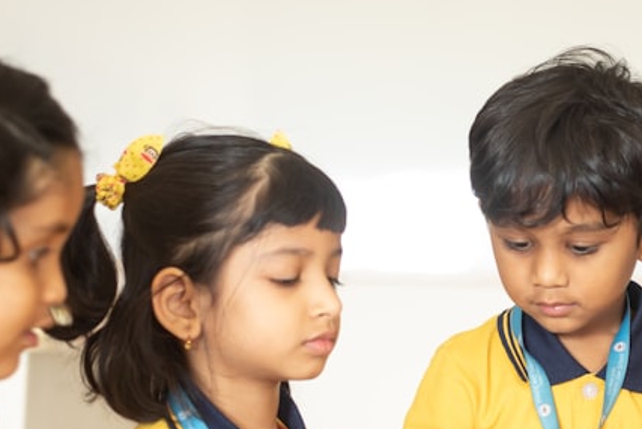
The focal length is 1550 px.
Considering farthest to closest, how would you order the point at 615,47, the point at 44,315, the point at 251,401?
the point at 615,47 → the point at 251,401 → the point at 44,315

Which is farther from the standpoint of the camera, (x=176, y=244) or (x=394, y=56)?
(x=394, y=56)

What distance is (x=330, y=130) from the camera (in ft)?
13.3

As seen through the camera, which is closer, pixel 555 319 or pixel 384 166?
pixel 555 319

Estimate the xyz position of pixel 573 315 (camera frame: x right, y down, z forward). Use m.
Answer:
(0.35, 0.14, 2.14)

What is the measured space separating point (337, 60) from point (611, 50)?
2.33ft

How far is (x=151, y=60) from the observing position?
4.16m

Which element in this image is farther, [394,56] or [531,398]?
[394,56]

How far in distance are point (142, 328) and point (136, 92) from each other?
216cm

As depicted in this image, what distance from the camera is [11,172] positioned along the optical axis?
4.72 ft

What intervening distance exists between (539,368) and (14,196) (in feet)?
3.21

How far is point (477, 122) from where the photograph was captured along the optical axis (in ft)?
7.61

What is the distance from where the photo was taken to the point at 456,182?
3.99 meters

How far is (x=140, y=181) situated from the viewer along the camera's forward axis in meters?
2.14

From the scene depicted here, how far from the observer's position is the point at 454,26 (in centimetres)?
401

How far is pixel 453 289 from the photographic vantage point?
13.0 ft

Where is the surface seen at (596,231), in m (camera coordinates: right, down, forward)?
(0.39, 0.02, 2.16)

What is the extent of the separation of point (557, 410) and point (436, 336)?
180 cm

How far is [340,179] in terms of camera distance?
13.3 ft

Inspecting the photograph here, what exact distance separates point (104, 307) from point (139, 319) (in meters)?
0.05

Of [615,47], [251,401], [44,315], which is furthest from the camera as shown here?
[615,47]

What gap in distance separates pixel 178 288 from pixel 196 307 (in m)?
0.03

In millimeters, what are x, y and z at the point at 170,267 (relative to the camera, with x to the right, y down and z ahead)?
(-196, 70, 2059)
